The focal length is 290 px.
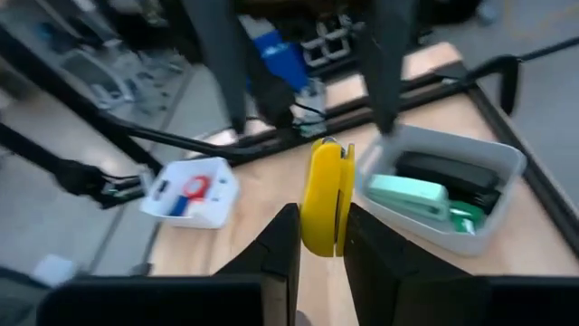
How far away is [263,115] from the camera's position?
0.584 meters

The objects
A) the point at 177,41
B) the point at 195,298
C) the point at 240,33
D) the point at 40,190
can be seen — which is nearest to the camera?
the point at 195,298

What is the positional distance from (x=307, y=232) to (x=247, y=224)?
51.8 cm

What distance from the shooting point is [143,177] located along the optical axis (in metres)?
0.729

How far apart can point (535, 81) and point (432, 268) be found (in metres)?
1.985

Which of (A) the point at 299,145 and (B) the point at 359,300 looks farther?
(A) the point at 299,145

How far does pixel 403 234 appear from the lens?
1.439 feet

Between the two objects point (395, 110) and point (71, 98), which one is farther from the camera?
point (71, 98)

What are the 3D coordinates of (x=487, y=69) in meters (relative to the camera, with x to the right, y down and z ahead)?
(0.350, -0.170, 0.517)

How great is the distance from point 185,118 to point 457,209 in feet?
9.621

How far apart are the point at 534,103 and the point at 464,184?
1.476 m

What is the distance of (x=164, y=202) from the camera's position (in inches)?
27.13

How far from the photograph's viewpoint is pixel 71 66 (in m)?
3.114

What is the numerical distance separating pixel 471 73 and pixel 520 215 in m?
0.280

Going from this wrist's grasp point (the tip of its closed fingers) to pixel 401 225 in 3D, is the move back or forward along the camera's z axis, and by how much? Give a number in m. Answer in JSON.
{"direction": "forward", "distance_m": 0.324}

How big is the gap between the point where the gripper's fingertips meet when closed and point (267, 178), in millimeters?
549

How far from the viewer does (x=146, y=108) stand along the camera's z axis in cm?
356.3

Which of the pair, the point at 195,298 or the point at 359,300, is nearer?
the point at 195,298

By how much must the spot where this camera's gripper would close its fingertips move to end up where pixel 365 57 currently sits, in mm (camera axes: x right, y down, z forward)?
(22, -65, 17)

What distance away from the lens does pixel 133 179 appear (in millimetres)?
889

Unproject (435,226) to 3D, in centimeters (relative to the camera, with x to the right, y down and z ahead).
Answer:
(21.0, 8.9, 42.2)

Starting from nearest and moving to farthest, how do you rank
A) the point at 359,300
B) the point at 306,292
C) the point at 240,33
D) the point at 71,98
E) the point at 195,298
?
1. the point at 195,298
2. the point at 359,300
3. the point at 240,33
4. the point at 306,292
5. the point at 71,98

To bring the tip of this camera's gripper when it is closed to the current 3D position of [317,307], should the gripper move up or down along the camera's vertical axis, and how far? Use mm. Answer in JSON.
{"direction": "down", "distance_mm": 190}

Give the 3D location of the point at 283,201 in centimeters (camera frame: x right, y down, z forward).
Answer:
(-1.4, 7.3, 59.1)

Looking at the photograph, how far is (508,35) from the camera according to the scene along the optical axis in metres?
1.810

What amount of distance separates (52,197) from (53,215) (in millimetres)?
364

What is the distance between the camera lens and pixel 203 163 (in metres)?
0.662
